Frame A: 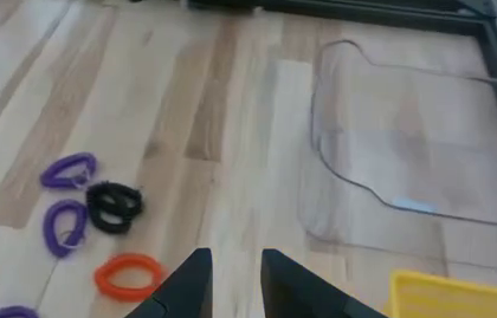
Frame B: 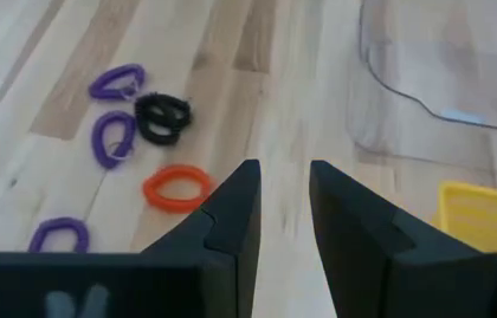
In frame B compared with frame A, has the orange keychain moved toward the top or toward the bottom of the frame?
toward the top
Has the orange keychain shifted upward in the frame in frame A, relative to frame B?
no
